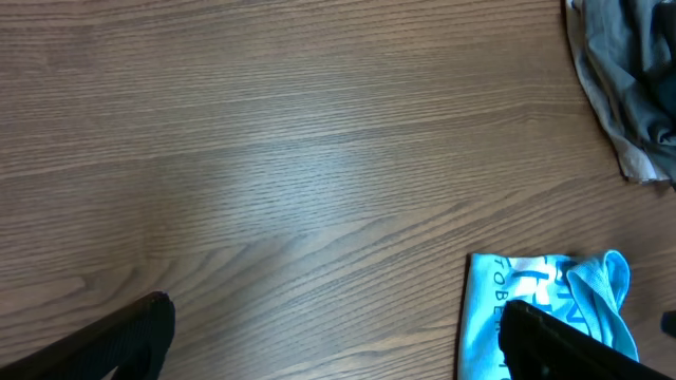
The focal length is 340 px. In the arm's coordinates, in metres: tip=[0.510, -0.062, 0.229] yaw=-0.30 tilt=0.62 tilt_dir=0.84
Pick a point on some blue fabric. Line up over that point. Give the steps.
Blue fabric: pixel (576, 289)
Where the gripper would land: (265, 251)
Offset right in the image ≈ 0.330 m
Offset up in the image ≈ -0.044 m
Image right, in the arm's axes = (cos(yaw), sin(yaw)) = (cos(-0.30), sin(-0.30)) = (0.955, -0.296)
Image up, in the arm's axes = (-sin(yaw), cos(yaw)) = (0.296, 0.955)
Move = offset right · image right + offset up · image up = 0.330 · (0.955, -0.296) + (-0.044) · (0.296, 0.955) = (0.302, -0.140) m
Goal = tip + move = (0.510, -0.062) + (0.302, -0.140) = (0.812, -0.202) m
Length of the move = √(0.302² + (-0.140)²) = 0.333 m
Lined up to begin with (within 0.02 m)? 0.333 ≥ 0.02, so no
